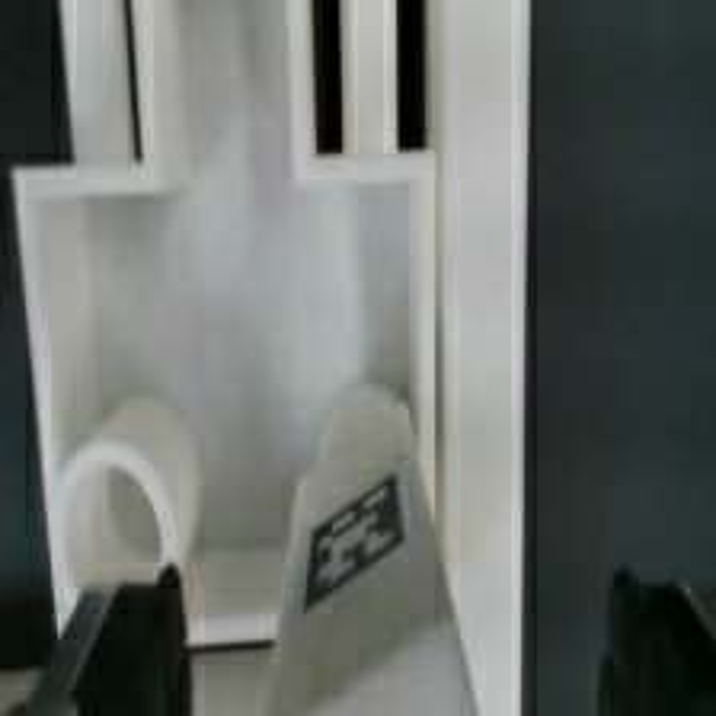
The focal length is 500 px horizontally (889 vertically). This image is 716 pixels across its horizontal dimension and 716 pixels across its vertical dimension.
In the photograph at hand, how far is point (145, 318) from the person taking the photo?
0.508 ft

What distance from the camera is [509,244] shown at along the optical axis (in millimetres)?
129

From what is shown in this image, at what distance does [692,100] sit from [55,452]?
19.2 cm

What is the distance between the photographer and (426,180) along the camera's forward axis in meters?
0.127

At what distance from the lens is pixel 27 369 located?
6.09 inches

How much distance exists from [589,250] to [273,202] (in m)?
0.099

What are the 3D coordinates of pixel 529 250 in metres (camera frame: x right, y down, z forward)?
(0.052, -0.018, 0.158)

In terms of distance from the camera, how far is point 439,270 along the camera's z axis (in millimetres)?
130

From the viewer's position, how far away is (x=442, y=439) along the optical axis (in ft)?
0.444

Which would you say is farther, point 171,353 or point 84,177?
point 171,353

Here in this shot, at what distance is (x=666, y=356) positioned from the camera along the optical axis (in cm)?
16.4

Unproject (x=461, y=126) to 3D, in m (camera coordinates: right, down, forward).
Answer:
(0.025, -0.032, 0.126)

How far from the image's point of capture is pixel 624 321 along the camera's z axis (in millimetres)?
162

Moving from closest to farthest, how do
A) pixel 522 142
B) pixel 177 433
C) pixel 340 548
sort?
pixel 340 548 < pixel 522 142 < pixel 177 433

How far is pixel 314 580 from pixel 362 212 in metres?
0.075

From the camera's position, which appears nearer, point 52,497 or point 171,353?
point 52,497

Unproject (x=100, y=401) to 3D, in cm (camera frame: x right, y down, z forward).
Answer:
(-8.1, 0.8, 15.6)

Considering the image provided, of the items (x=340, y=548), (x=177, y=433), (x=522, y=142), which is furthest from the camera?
(x=177, y=433)

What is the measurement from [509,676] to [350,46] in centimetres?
10.7

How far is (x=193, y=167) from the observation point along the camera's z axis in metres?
0.150

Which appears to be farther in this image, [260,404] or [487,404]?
[260,404]

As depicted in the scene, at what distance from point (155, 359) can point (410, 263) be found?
3.18 inches

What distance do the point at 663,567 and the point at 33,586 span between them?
0.207 meters
